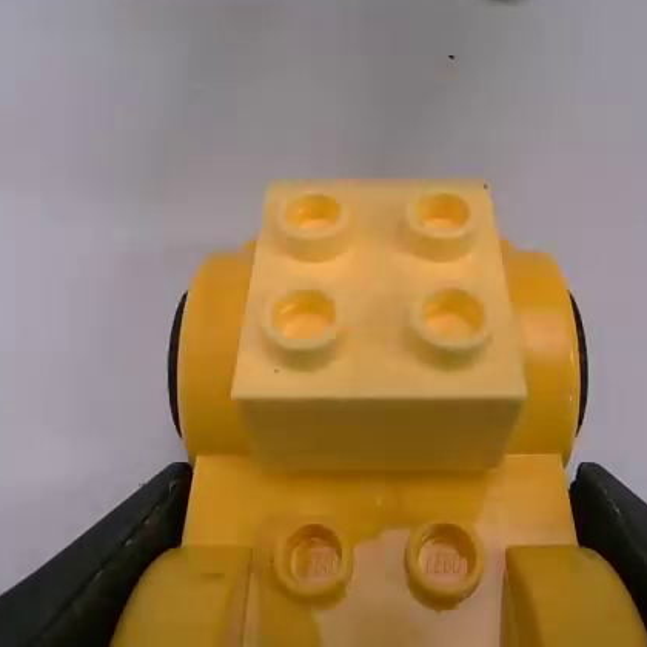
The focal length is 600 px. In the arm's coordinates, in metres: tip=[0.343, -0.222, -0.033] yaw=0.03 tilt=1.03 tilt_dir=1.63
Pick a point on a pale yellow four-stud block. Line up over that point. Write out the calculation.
Pale yellow four-stud block: at (376, 424)
Going straight down, the gripper lands at: (376, 501)
Gap right in the picture ≈ 0.002 m
Gap up in the picture ≈ 0.001 m
Picture right, in the arm's axes = (cos(yaw), sin(yaw)) = (cos(0.03), sin(0.03)) = (1.000, 0.030)
Picture up, in the arm's axes = (-sin(yaw), cos(yaw)) = (-0.030, 1.000)
Move = gap right · picture right + gap up · picture up = 0.002 · (1.000, 0.030) + 0.001 · (-0.030, 1.000) = (0.002, 0.001) m
Goal = tip + move = (0.343, -0.222) + (0.002, 0.001) = (0.345, -0.221) m
Length of the move = √(0.002² + 0.001²) = 0.002 m
Lined up already (within 0.02 m)? 0.002 < 0.02, so yes
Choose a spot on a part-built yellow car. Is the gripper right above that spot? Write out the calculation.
Part-built yellow car: at (376, 499)
Going straight down, the gripper lands at: (376, 501)
Gap right in the picture ≈ 0.001 m
Gap up in the picture ≈ -0.004 m
Picture right, in the arm's axes = (cos(yaw), sin(yaw)) = (cos(0.03), sin(0.03)) = (1.000, 0.030)
Picture up, in the arm's axes = (-sin(yaw), cos(yaw)) = (-0.030, 1.000)
Move = gap right · picture right + gap up · picture up = 0.001 · (1.000, 0.030) + (-0.004) · (-0.030, 1.000) = (0.001, -0.004) m
Goal = tip + move = (0.343, -0.222) + (0.001, -0.004) = (0.344, -0.226) m
Length of the move = √(0.001² + (-0.004)²) = 0.004 m
Lined up (within 0.02 m)? 0.004 < 0.02, so yes
